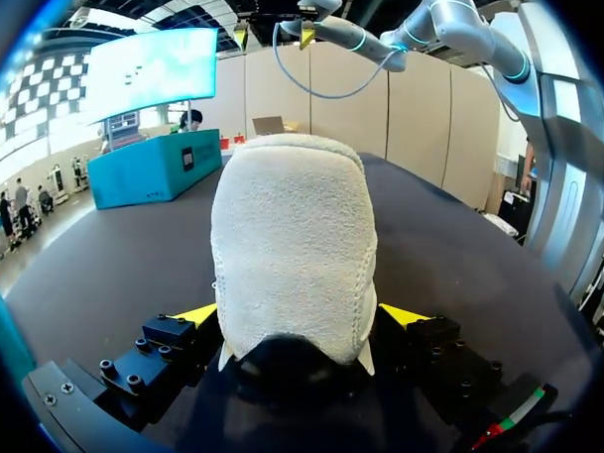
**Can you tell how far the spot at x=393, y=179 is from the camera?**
Looking through the camera, the spot at x=393, y=179 is about 50.5 centimeters away.

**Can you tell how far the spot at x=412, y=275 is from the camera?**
Looking through the camera, the spot at x=412, y=275 is about 18.1 centimeters away.

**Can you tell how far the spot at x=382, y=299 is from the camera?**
Looking through the camera, the spot at x=382, y=299 is about 15.7 centimeters away.

